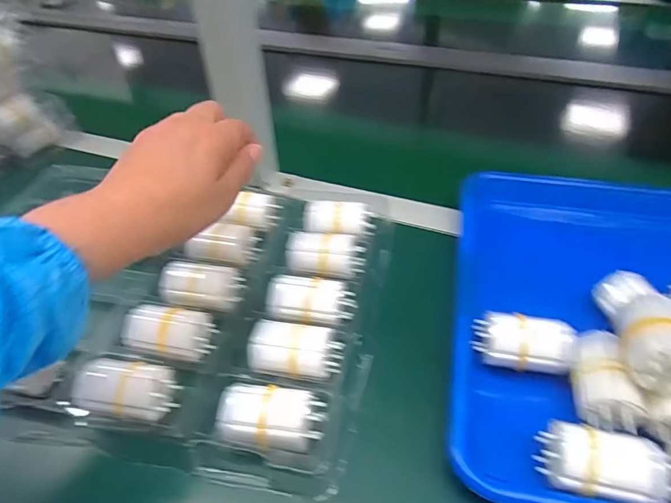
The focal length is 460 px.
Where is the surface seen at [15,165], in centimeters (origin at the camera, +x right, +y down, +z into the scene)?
(-42.1, -11.3, 60.4)

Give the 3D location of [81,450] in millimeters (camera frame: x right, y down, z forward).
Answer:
(-203, 159, 366)

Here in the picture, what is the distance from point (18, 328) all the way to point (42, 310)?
0.051ft

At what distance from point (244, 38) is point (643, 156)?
1.625 metres

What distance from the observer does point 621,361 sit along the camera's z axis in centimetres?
30.2

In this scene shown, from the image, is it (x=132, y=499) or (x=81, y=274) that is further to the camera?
(x=132, y=499)

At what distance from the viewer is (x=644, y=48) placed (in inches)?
55.49

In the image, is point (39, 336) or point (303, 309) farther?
point (303, 309)

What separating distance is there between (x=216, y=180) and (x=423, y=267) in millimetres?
252

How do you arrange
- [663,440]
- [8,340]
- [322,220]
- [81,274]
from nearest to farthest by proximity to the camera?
[8,340] → [81,274] → [663,440] → [322,220]

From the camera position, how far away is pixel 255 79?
18.98 inches

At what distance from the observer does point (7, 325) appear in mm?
227

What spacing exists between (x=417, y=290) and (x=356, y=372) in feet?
0.505

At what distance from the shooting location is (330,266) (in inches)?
16.01

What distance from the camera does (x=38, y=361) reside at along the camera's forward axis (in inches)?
9.80

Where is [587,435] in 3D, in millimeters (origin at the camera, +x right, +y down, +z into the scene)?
(148, 109, 272)

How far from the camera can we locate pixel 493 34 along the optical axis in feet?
4.270

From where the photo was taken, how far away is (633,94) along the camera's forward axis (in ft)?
5.045

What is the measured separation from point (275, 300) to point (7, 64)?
1.533 ft

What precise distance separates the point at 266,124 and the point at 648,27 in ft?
3.863

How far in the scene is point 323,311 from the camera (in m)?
0.371

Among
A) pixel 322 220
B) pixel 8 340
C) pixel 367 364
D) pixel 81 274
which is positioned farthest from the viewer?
pixel 322 220

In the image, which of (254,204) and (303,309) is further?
(254,204)
